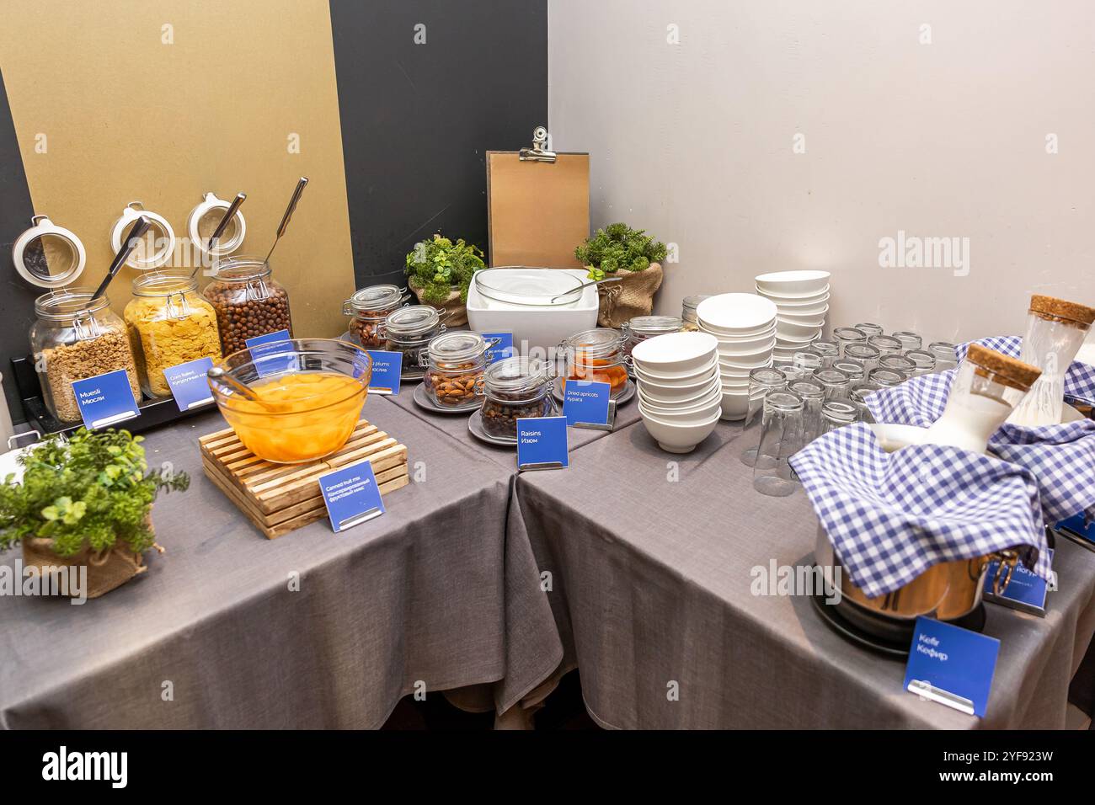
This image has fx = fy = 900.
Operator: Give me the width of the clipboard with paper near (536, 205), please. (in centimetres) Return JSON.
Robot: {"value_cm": 20.4}
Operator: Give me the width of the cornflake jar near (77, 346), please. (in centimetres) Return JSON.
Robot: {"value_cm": 14.5}
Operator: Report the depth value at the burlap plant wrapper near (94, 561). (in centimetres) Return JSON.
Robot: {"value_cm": 100.1}
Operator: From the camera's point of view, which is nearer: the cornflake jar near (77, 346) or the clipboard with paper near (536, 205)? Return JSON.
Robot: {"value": "cornflake jar"}
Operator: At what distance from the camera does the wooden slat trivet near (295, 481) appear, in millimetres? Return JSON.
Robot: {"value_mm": 1154}
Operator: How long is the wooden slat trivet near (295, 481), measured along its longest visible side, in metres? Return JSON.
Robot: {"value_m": 0.252}
